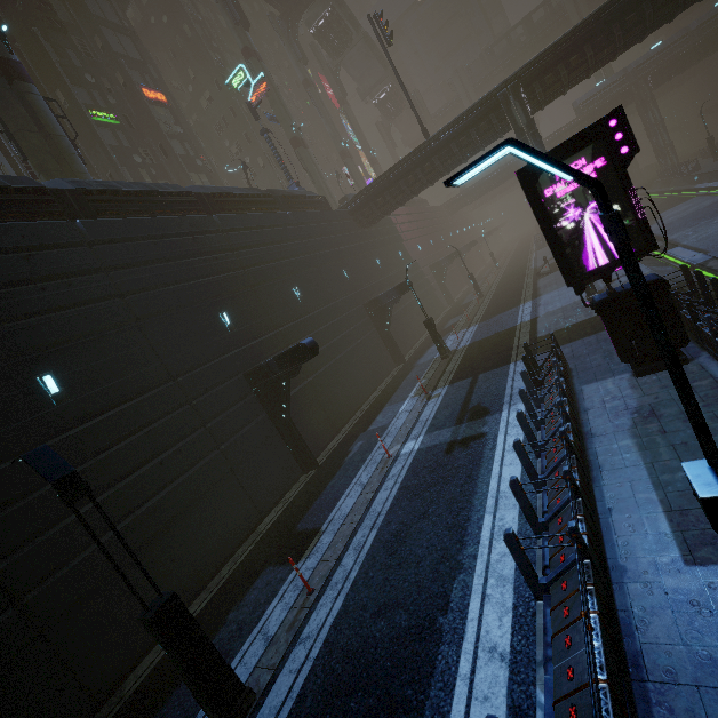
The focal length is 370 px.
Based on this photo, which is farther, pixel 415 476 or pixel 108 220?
pixel 108 220

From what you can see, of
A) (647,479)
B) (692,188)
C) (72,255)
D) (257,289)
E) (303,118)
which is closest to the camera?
(647,479)

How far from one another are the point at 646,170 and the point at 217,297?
8234 centimetres

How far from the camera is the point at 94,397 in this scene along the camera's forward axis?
1058cm

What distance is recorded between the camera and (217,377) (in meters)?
13.8

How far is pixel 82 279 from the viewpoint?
11285mm

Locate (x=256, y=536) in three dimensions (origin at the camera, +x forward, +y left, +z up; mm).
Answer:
(12333, 3456, -5999)

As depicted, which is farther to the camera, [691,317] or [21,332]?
[21,332]

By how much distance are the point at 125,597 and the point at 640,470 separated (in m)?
12.3

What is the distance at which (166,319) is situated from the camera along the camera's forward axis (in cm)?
1326

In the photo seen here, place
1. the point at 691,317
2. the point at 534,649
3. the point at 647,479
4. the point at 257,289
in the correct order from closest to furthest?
1. the point at 534,649
2. the point at 647,479
3. the point at 691,317
4. the point at 257,289

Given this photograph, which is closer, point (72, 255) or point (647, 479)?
point (647, 479)

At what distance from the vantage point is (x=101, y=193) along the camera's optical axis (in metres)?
13.4

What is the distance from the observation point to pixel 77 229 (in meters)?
11.9

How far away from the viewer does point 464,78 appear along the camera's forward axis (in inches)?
2341

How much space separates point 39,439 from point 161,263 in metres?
7.40

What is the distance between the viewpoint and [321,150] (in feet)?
185

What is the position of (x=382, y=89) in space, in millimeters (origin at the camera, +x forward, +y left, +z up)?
(56370, -3608, 41425)

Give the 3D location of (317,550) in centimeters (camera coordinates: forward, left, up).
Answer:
(971, 111, -509)

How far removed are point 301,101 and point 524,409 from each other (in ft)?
208

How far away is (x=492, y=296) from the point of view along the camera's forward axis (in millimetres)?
31753

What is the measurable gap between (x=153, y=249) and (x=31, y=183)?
12.4ft

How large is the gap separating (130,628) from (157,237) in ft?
41.5
